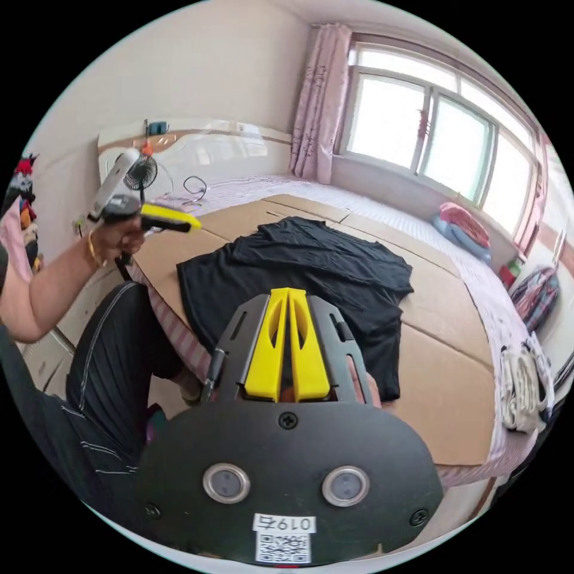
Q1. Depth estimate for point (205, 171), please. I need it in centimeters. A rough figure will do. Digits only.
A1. 128

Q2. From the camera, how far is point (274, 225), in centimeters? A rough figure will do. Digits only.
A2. 73

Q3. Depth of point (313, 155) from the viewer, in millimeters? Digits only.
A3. 2099

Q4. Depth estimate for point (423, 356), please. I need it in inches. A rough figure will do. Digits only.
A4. 13

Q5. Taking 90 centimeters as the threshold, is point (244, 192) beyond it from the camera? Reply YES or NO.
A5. YES

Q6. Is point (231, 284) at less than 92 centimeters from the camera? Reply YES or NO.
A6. YES

